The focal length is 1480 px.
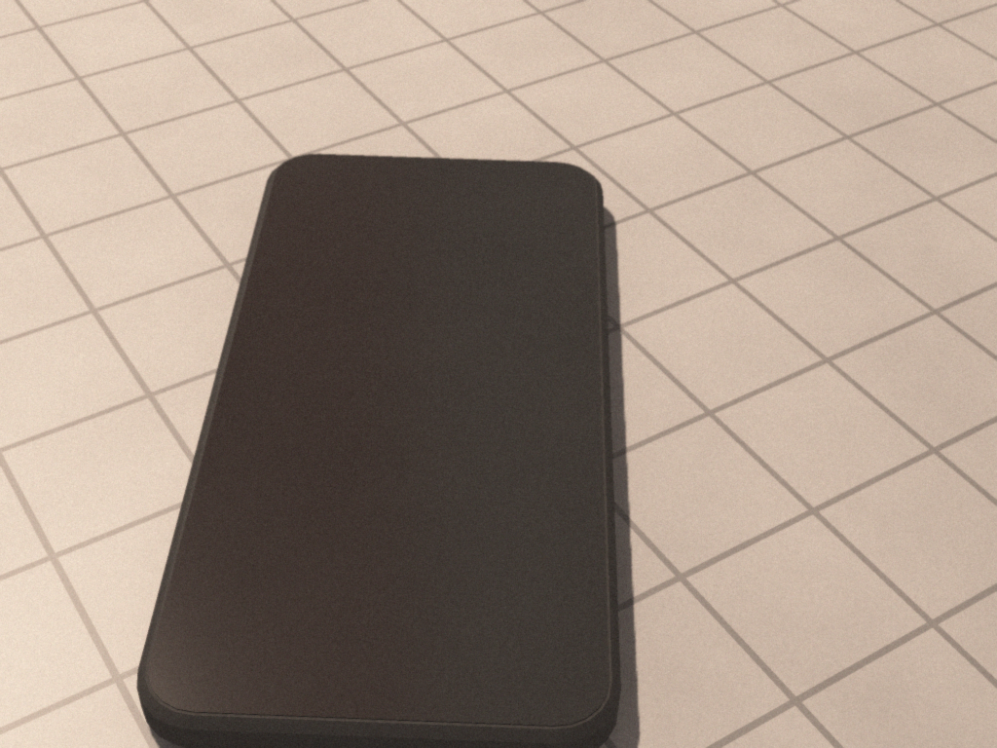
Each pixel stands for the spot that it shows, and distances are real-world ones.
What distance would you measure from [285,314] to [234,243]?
3.8 centimetres

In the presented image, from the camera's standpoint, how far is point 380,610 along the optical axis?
235 mm

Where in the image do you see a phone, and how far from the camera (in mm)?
(402, 472), 258 mm

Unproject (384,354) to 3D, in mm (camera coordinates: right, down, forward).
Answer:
(-22, -4, 281)

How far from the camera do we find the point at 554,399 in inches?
10.73

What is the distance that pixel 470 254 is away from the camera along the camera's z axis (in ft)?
1.001

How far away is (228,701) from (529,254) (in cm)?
12.1

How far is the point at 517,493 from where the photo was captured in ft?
0.835

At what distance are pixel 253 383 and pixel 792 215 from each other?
0.131 m

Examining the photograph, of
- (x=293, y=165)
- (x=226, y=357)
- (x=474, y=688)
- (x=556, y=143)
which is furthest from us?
(x=556, y=143)

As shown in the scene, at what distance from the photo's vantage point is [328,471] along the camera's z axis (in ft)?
0.845

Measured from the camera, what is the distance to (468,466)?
259 mm

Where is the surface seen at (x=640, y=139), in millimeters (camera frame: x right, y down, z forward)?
(34, -56, 354)

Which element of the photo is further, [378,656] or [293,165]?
[293,165]

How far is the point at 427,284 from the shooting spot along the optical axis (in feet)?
0.975

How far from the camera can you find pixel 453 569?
0.242m

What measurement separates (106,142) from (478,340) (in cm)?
11.9

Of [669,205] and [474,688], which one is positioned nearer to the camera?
[474,688]
